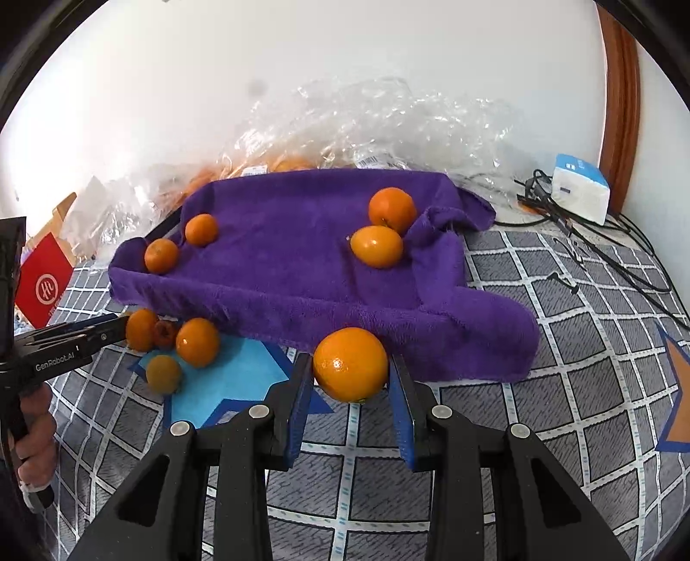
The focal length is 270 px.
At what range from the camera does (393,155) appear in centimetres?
29.2

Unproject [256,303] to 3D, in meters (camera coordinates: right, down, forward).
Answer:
(-0.053, 0.005, 0.146)

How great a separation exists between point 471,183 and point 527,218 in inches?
3.39

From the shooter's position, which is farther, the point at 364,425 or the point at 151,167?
the point at 151,167

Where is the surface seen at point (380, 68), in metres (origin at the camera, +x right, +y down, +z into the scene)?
(0.047, -0.348, 0.300)

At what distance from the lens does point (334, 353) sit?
10.5 cm

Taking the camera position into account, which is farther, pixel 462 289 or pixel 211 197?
pixel 211 197

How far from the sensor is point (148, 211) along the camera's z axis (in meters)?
0.308

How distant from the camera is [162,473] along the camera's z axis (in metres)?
0.046

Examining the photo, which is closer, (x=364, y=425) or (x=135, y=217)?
(x=364, y=425)

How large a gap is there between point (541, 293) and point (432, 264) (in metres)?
0.090

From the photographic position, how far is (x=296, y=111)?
0.331m

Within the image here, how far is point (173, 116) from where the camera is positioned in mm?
367

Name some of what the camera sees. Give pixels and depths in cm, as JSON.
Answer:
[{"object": "purple towel", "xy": [280, 242], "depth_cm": 24.2}, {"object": "blue star", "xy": [233, 380], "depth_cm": 14.9}]

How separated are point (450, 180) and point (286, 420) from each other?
0.852 feet

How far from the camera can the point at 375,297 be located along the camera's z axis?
0.179 meters

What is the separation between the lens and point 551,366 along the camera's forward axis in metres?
0.123

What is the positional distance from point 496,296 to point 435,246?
0.067m
